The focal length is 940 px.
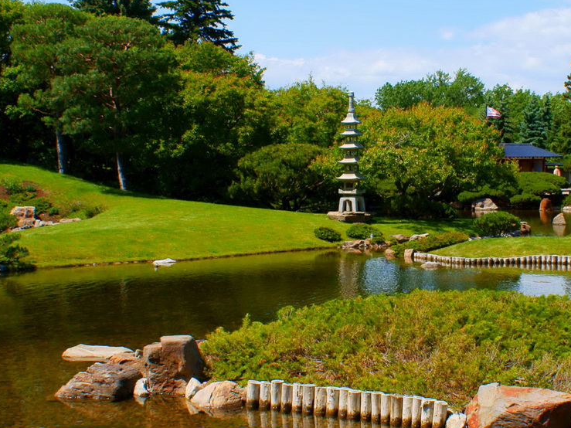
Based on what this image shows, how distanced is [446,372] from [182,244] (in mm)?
29866

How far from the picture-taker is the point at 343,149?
55.7 m

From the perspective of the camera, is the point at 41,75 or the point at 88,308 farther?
the point at 41,75

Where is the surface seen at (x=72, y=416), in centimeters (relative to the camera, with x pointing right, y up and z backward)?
(-403, -388, -1843)

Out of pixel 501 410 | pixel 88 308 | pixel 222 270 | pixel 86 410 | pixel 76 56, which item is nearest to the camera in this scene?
pixel 501 410

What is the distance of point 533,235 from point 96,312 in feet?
89.3

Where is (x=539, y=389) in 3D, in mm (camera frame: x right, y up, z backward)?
(4401, -3049, -15729)

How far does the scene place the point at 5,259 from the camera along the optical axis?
41.5 m

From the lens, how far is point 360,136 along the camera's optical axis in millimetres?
60359

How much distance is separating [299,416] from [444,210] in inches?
1554

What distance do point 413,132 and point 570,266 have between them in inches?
924

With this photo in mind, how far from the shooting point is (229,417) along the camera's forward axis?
1796cm

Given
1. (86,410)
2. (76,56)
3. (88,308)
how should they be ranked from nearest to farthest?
1. (86,410)
2. (88,308)
3. (76,56)

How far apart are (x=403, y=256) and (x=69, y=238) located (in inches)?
634

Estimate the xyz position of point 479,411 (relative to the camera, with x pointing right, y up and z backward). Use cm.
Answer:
(338, -345, -1594)

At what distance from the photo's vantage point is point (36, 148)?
7202 cm

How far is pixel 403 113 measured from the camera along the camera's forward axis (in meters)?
69.0

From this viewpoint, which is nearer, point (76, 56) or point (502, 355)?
point (502, 355)

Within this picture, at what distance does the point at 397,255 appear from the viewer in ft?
143

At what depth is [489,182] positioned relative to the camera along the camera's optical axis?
6442 cm

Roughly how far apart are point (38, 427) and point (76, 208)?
39.5 metres

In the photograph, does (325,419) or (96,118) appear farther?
(96,118)

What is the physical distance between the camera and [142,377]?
1978 centimetres
